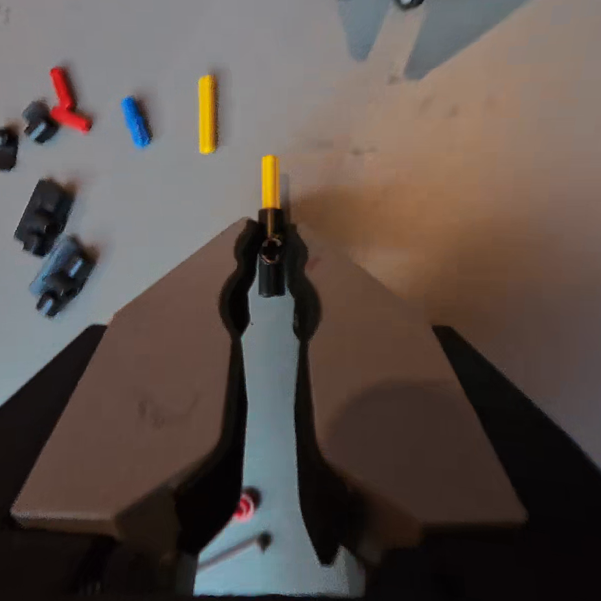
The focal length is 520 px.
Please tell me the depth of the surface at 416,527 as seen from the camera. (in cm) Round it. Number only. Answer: 7
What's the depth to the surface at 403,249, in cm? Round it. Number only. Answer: 15
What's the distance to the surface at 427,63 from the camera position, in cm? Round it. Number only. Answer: 14
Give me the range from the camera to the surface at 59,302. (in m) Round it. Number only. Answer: 0.17
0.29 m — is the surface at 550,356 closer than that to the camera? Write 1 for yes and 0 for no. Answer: 1
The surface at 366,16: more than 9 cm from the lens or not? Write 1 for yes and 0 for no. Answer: 1
